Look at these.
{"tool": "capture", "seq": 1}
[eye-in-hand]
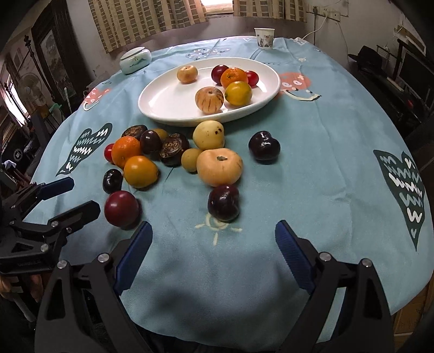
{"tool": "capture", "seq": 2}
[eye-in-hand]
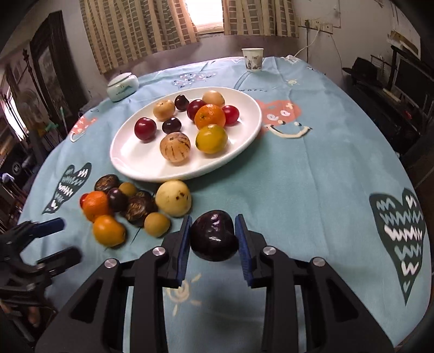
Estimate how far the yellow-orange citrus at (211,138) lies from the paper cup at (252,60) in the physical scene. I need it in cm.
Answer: 42.0 cm
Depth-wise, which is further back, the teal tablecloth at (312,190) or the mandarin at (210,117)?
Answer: the mandarin
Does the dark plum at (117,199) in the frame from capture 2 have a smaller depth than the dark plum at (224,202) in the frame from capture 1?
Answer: no
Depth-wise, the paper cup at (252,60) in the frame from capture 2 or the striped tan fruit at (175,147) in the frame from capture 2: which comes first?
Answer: the striped tan fruit
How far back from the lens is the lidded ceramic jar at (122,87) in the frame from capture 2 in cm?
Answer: 48.4 cm
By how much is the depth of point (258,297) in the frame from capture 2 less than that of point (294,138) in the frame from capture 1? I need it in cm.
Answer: 8.3 cm
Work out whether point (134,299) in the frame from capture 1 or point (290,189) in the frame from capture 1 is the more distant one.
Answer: point (290,189) in the frame from capture 1
